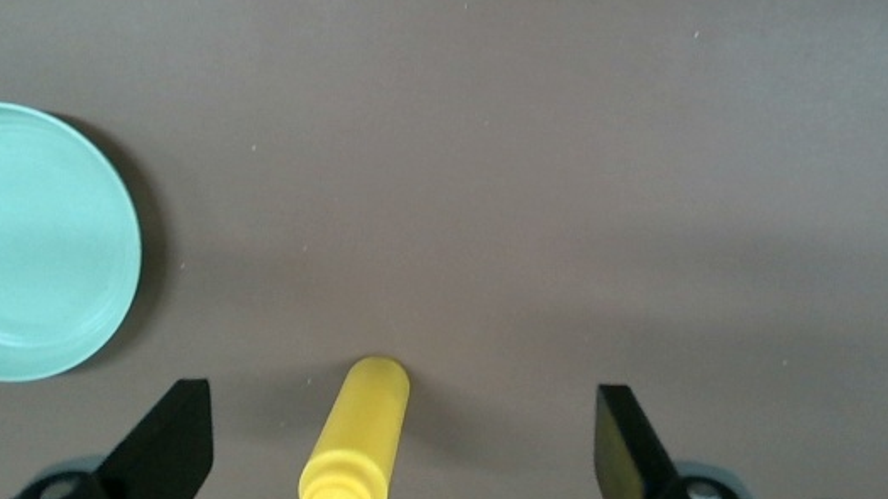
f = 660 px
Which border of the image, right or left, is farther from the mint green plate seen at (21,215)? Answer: Right
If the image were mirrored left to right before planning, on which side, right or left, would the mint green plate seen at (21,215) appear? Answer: Right
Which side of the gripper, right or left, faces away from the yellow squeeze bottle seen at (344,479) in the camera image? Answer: Right
